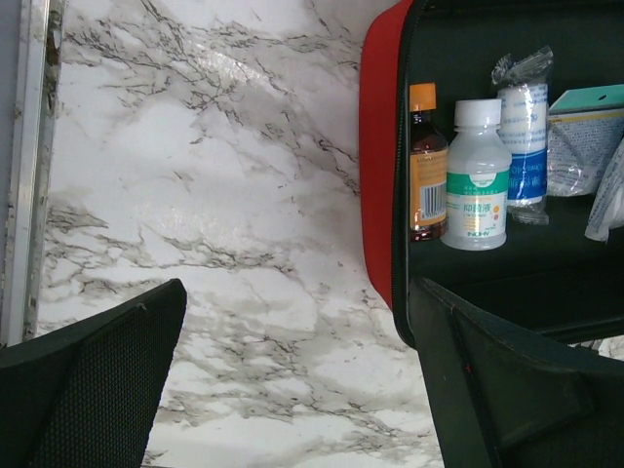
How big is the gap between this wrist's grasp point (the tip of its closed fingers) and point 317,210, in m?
0.151

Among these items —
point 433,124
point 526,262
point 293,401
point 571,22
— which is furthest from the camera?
point 293,401

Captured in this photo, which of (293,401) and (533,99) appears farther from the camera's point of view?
(293,401)

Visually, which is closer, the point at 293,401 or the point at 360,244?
the point at 360,244

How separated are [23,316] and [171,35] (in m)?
0.246

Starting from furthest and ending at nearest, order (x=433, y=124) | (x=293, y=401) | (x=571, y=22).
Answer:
(x=293, y=401) → (x=571, y=22) → (x=433, y=124)

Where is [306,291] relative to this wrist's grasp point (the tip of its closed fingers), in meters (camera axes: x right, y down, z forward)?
(0.000, 0.024, 0.167)

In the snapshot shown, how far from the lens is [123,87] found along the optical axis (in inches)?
9.76

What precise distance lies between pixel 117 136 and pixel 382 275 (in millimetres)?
205

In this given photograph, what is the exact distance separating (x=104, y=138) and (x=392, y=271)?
0.687ft

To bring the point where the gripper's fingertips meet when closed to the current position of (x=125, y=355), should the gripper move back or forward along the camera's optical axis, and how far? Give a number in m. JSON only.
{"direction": "back", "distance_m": 0.048}

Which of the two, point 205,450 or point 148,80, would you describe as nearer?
point 148,80

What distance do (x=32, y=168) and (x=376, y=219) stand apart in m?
0.244

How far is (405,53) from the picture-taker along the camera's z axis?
186mm

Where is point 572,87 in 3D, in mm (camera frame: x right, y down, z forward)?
(193, -114, 283)

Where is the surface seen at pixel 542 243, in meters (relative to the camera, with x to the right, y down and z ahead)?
(0.194, 0.004, 0.325)

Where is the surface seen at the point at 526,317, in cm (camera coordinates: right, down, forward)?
(15.1, 5.6, 27.2)

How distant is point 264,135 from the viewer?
27.0 cm

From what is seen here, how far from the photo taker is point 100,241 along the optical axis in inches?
11.00

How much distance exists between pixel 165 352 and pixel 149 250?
0.177 metres

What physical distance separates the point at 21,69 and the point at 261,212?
0.185m

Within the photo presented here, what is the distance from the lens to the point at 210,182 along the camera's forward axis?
27.6 cm

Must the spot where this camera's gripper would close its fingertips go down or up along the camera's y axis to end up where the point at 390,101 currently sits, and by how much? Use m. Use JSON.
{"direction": "up", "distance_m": 0.092}

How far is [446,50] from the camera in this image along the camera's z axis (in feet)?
0.859

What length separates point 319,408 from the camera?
0.360 metres

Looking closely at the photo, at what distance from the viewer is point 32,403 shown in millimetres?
67

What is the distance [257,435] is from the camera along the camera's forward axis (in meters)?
0.361
